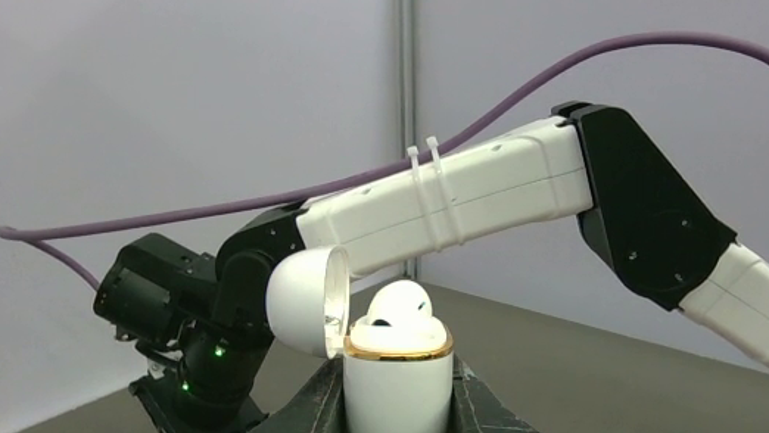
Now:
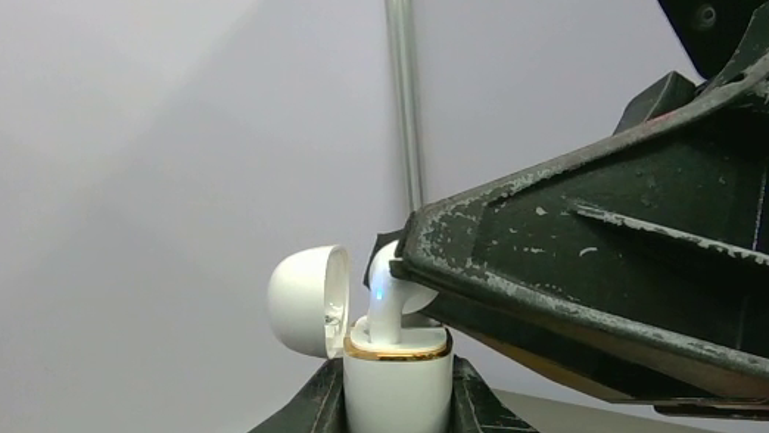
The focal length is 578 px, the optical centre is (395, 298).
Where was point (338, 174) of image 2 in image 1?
[327, 66]
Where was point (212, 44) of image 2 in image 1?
out of view
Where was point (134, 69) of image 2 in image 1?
out of view
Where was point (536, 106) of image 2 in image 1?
[545, 6]
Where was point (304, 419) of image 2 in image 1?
on the gripper
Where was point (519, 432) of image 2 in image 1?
on the gripper
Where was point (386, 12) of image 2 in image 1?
out of view
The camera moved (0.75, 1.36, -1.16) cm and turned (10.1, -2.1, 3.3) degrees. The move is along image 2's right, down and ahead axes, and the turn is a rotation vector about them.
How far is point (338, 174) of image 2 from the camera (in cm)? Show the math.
Same point in image 1: (327, 66)
Lens distortion: small
With the camera's turn undone = (327, 66) rotated by (-10.1, 2.1, -3.3) degrees = (342, 182)
Disparity in y = 182 - 174 = 8 px, too small to triangulate
Depth by eye ≈ 96.5 cm
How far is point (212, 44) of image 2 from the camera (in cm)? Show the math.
Same point in image 1: out of view, so can't triangulate
Depth by eye ≈ 78.2 cm
